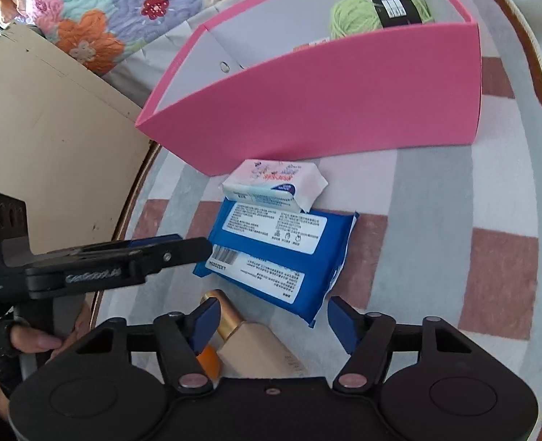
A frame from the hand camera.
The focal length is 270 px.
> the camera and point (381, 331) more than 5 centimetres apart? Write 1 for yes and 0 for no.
1
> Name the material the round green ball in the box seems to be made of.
yarn
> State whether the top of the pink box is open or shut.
open
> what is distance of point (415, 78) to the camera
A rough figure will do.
around 13 centimetres
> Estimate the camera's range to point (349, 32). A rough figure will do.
around 21 centimetres
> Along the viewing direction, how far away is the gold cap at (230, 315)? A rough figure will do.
around 19 centimetres
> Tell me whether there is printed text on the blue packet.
yes, on white labels
